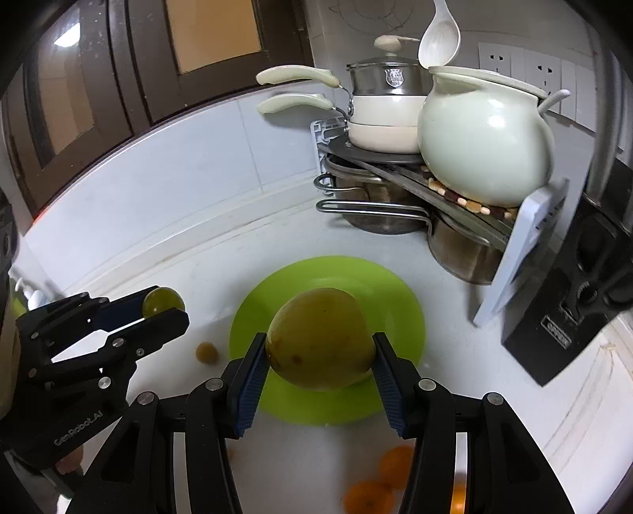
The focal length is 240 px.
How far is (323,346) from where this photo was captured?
0.298 ft

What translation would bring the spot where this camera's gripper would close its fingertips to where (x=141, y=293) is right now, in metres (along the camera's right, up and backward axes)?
(-0.120, 0.022, -0.002)

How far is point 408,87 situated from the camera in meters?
0.24

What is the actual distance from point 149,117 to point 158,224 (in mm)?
227

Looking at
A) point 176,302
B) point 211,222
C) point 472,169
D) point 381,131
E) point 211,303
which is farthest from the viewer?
point 211,222

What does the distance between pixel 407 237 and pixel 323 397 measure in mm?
282

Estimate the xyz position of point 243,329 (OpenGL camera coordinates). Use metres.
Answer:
(-0.091, -0.068, -0.275)

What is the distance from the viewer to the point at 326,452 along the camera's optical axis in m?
0.18

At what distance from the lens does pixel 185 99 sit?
33.1 cm

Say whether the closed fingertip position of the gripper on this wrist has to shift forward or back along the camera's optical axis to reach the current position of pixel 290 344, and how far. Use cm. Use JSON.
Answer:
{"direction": "back", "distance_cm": 3.5}

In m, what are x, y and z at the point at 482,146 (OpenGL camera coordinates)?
(0.132, 0.103, -0.147)

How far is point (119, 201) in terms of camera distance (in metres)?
0.34

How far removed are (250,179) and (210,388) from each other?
445 millimetres

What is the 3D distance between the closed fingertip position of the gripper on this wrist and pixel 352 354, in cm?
4.0

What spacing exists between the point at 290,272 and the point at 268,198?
0.21 metres

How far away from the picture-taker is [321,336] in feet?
0.30

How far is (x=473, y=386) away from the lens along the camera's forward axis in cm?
19.7

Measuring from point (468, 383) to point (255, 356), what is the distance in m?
0.23

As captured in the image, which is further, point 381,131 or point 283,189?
point 283,189

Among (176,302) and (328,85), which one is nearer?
(176,302)

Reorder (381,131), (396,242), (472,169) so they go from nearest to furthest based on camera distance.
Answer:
(472,169) < (381,131) < (396,242)

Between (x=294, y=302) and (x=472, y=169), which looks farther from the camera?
(x=472, y=169)

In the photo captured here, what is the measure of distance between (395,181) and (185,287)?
363 millimetres

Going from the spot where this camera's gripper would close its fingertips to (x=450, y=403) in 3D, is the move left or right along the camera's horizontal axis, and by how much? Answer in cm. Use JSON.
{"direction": "right", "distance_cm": 4.1}

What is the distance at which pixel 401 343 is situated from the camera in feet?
0.78

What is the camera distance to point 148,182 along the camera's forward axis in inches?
13.78

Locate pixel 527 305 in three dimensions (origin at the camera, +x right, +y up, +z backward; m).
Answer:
(0.287, -0.046, -0.244)
